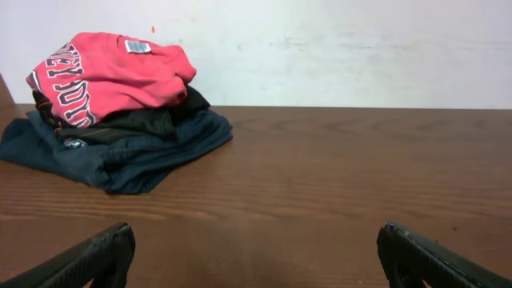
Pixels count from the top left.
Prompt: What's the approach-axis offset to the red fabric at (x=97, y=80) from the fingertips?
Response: about 294 millimetres

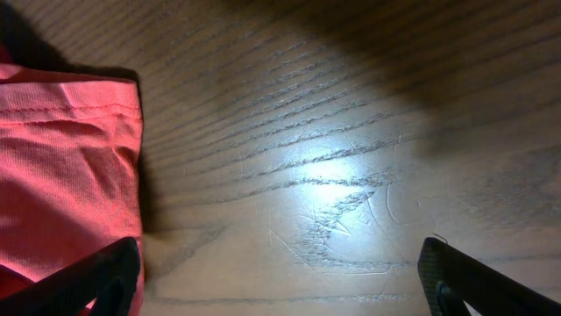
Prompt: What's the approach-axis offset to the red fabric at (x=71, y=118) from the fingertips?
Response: about 59 millimetres

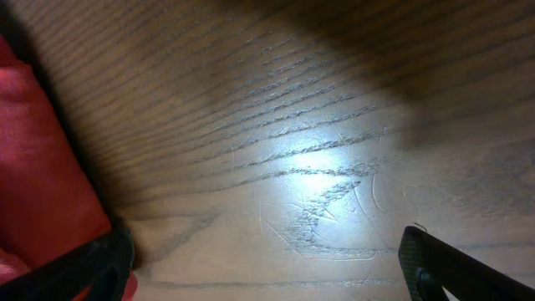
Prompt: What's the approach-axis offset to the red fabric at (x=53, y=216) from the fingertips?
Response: about 51 millimetres

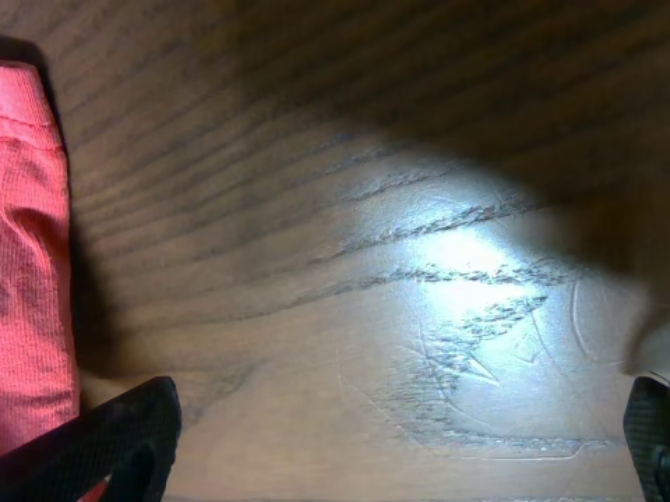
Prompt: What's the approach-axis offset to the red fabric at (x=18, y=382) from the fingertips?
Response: about 19 millimetres

